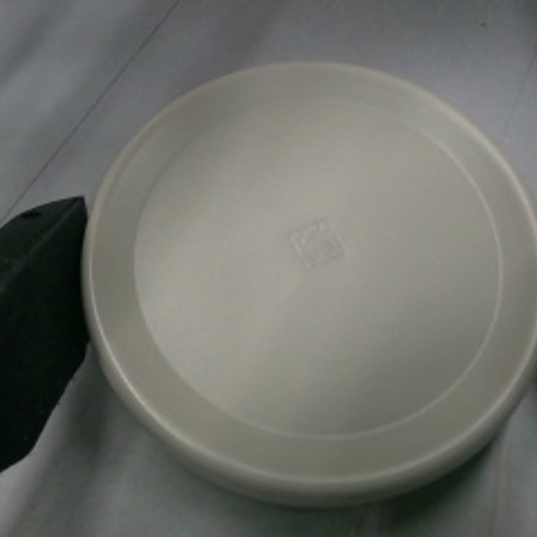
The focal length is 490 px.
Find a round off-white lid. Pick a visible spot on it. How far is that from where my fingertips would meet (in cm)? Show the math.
Where the fingertips would meet: pixel (301, 247), depth ≈ 10.8 cm
Round off-white lid: pixel (321, 287), depth ≈ 8.0 cm
Ahead = object depth - fingertip depth = 8.0 - 10.8 = -2.8 cm
Right of the fingertips ≈ 0.2 cm
Down from the fingertips ≈ 0.8 cm
Total distance = √(ahead² + right² + down²) = √((-2.8)² + 0.2² + 0.8²) = 2.9 cm
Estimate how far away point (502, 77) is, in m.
0.124
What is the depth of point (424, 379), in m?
0.073
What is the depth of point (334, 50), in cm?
12.6
